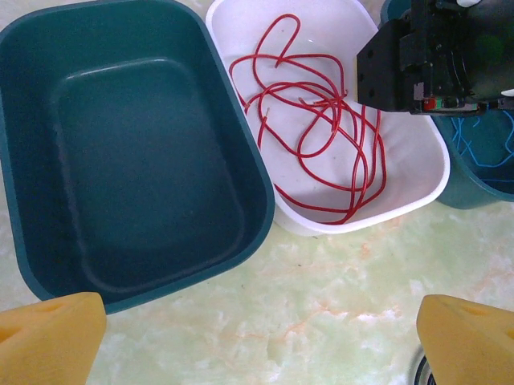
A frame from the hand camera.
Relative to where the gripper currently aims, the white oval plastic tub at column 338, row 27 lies 8 cm to the right and 6 cm up.
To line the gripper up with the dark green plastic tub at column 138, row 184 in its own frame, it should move 11 cm to the left and 6 cm down.
